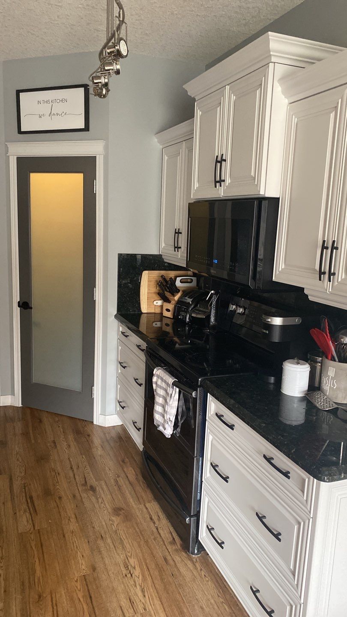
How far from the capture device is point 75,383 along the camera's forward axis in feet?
12.4

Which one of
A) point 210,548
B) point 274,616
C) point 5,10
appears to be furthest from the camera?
point 5,10

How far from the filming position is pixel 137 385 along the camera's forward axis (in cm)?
313

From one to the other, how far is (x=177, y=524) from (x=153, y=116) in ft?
9.23

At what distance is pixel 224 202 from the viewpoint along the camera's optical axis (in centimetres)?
238

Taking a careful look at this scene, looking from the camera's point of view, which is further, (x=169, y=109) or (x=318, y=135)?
(x=169, y=109)

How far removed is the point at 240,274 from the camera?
2.24 metres

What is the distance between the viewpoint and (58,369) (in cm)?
382

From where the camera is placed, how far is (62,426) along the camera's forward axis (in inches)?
145

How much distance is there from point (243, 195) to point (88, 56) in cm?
196

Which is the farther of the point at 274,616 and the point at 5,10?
the point at 5,10

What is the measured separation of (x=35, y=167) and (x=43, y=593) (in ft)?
9.50

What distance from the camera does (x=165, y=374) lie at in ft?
7.99

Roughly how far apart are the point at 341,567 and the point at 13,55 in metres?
3.77

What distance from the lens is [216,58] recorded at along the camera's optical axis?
11.1ft

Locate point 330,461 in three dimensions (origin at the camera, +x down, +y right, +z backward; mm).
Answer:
(473, 487, -1405)

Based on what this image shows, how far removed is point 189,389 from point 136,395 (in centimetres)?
108

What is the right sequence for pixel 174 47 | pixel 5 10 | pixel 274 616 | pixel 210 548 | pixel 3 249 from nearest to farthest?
pixel 274 616 < pixel 210 548 < pixel 5 10 < pixel 174 47 < pixel 3 249

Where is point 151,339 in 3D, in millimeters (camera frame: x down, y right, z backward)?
(190, -131, -2742)

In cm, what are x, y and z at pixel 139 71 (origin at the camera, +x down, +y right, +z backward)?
(-175, -25, -335)

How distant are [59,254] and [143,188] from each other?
868mm

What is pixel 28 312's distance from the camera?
12.5ft

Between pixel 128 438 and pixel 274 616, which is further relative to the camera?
pixel 128 438
